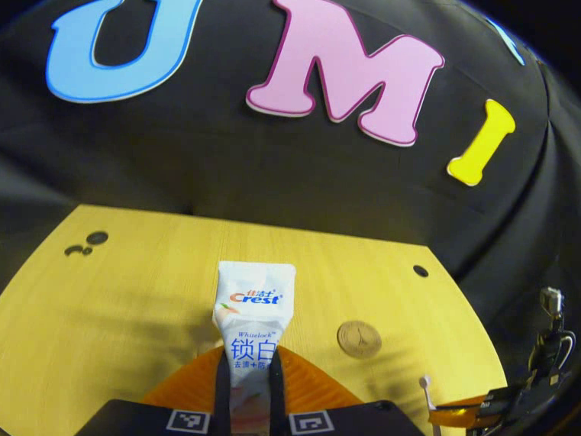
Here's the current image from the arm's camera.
The round coaster near (x=359, y=339) sits 0.38 meters from the camera.
The actual distance between the surface at (x=337, y=221) and the surface at (x=259, y=260) is close to 0.23 meters.
The surface at (x=408, y=154) lies at roughly 0.48 meters from the camera.
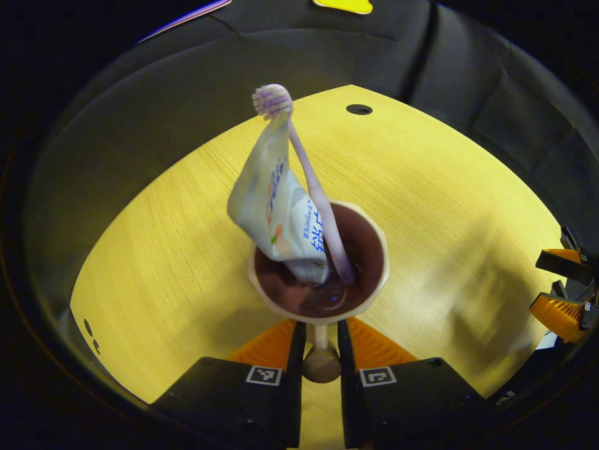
The surface at (x=394, y=365) sits 0.06 meters from the camera.
The actual distance between the surface at (x=372, y=263) and the cup near (x=284, y=294) is close to 0.06 meters.
The surface at (x=238, y=239) lies at roughly 0.24 meters from the camera.
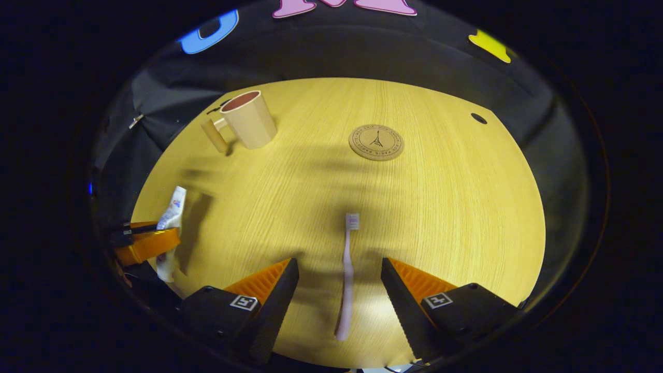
The surface at (x=321, y=184) sits 0.23 meters from the camera.
The actual distance between the coaster near (x=376, y=141) and the desktop near (x=440, y=217) is close to 0.17 meters.
The coaster near (x=376, y=141) lies at roughly 0.26 meters from the camera.
